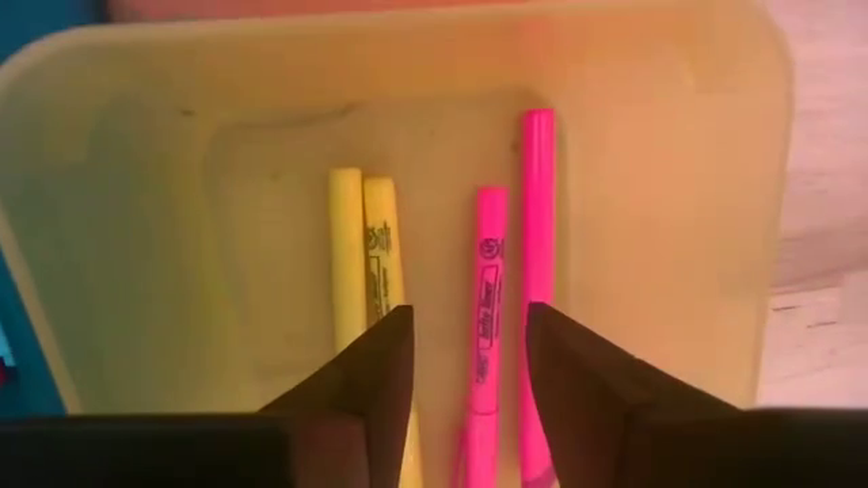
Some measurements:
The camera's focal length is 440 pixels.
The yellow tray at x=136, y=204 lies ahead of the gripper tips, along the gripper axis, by 0.9 inches.
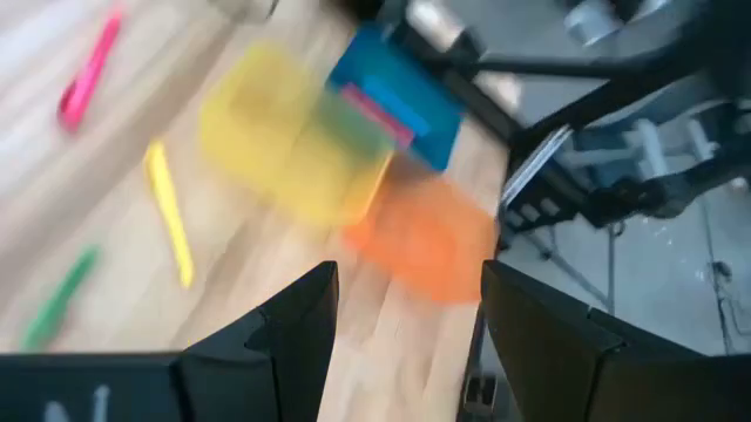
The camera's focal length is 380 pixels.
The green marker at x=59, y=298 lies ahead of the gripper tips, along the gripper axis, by 6.1 inches.
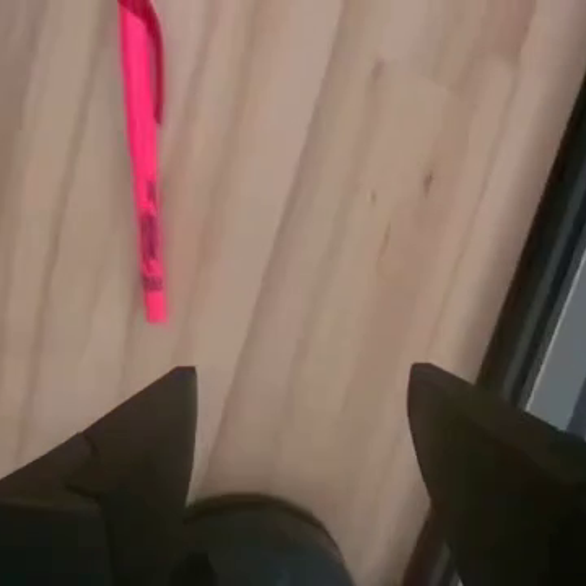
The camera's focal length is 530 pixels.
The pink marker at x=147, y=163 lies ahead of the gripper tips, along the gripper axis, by 5.1 inches.
